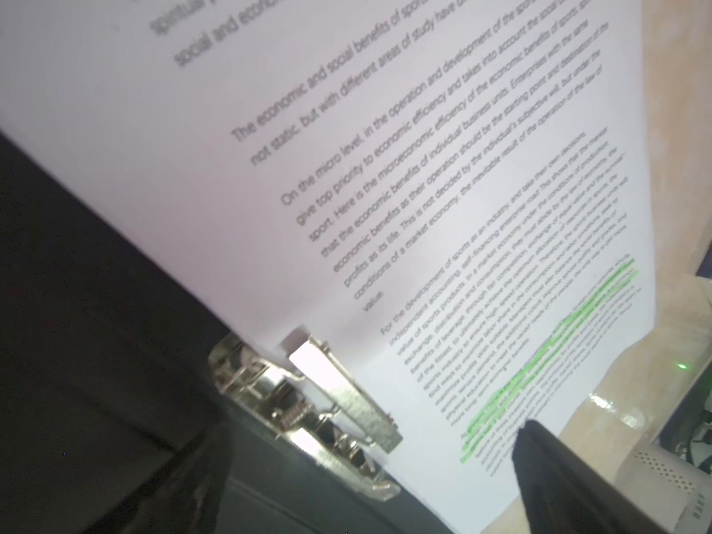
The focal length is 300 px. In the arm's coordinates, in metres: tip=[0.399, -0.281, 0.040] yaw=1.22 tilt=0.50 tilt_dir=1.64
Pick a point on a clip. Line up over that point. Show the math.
Clip: at (336, 407)
Spot straight below the gripper: (341, 389)
Offset right in the image: about -0.002 m
Offset up in the image: about -0.007 m
Image right, in the arm's axes = (cos(yaw), sin(yaw)) = (cos(1.22), sin(1.22)) = (0.344, 0.939)
Image up, in the arm's axes = (-sin(yaw), cos(yaw)) = (-0.939, 0.344)
Move = offset right * image right + offset up * image up = -0.002 * (0.344, 0.939) + (-0.007) * (-0.939, 0.344) = (0.006, -0.004) m
Target = tip + move = (0.399, -0.281) + (0.006, -0.004) = (0.405, -0.285) m
Length of the move = sqrt(0.006^2 + (-0.004)^2) = 0.007 m
Lined up to begin with (within 0.02 m)? 0.007 < 0.02, so yes
